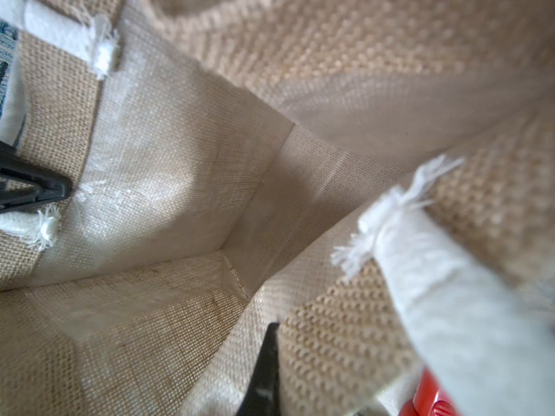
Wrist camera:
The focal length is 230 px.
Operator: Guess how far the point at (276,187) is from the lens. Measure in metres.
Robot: That's 0.278 m.
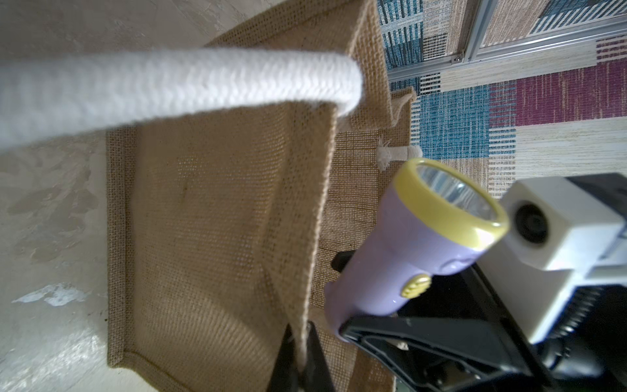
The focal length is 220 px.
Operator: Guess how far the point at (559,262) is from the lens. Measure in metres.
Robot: That's 0.104 m.
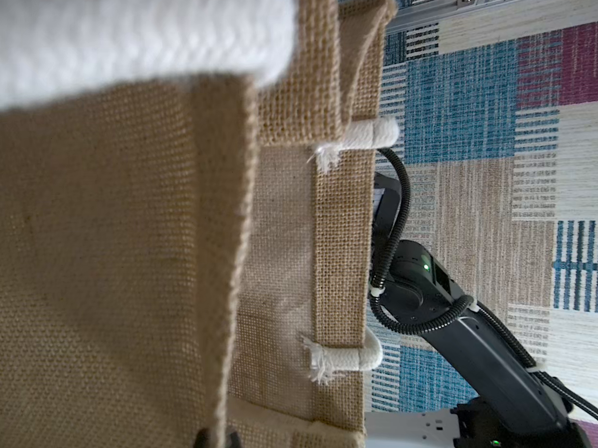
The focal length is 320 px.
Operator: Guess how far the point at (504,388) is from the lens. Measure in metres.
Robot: That's 0.390 m.
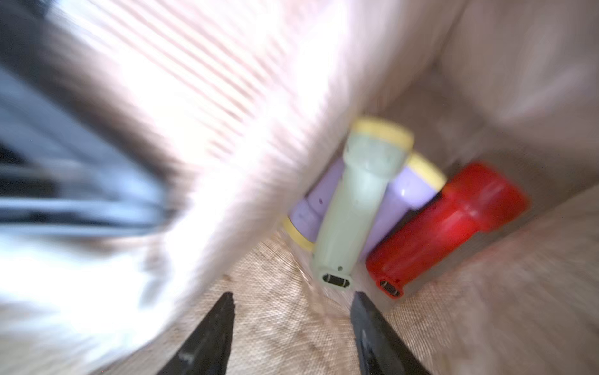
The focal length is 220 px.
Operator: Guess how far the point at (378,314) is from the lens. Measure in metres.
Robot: That's 0.081 m.
